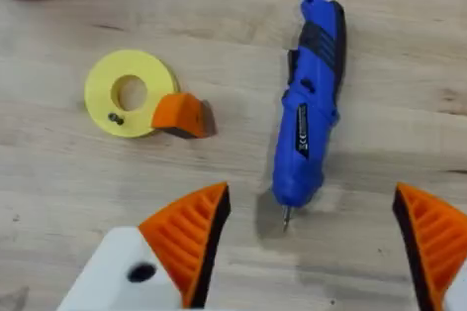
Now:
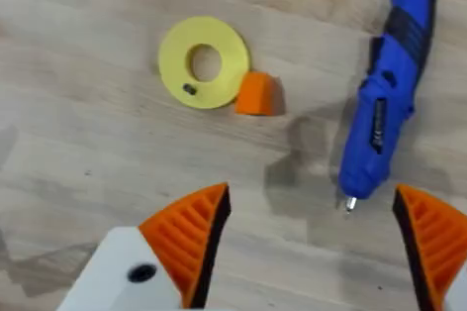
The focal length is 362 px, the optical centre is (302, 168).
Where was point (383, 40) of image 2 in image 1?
[299, 52]
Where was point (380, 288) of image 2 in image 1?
[333, 302]
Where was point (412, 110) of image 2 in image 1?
[335, 114]
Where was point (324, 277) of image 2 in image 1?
[275, 298]
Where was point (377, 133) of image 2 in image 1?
[301, 137]
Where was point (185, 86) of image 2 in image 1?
[110, 116]
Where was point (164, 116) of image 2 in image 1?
[95, 150]
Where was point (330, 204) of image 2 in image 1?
[269, 219]
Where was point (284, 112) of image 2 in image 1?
[214, 132]
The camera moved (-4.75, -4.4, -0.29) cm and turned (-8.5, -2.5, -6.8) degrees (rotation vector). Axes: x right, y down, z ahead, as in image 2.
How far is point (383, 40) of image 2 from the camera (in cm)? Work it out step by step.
In image 1: (299, 52)
Lens distortion: small
With the camera's turn undone = (299, 52) rotated by (8.5, 2.5, 6.8) degrees = (333, -9)
Shift in x = 333 − 383 = -50 px
Pixels from centre = 333 − 302 = 31 px
Depth = (focal length × move right − pixels from centre × move ahead) / shift = (362 × (-4.75) − 31 × (-0.29)) / (-50) = (-1719.5 − (-8.99)) / (-50) = -1710.51 / (-50) = 34.2 cm
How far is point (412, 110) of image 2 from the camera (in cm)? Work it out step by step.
In image 1: (335, 114)
Lens distortion: small
With the camera's turn undone = (335, 114) rotated by (8.5, 2.5, 6.8) degrees = (362, 63)
Shift in x = 362 − 412 = -50 px
Pixels from centre = 362 − 302 = 60 px
Depth = (focal length × move right − pixels from centre × move ahead) / shift = (362 × (-4.75) − 60 × (-0.29)) / (-50) = (-1719.5 − (-17.4)) / (-50) = -1702.1 / (-50) = 34.0 cm
